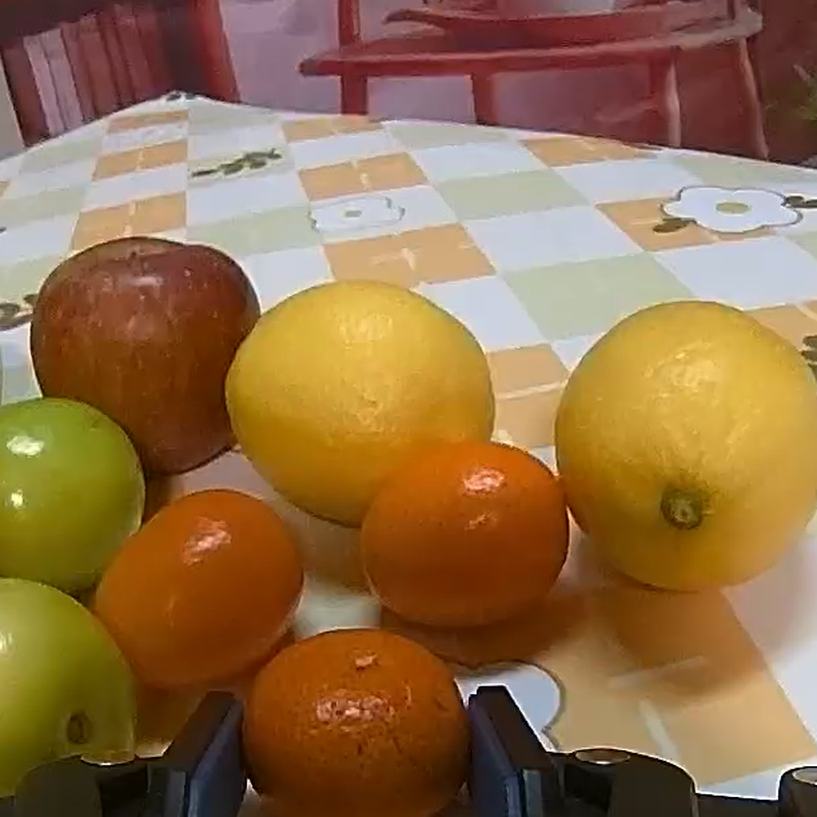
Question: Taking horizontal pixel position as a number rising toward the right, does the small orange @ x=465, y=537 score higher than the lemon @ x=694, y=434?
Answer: no

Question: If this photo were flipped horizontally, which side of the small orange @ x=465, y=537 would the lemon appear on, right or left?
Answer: left

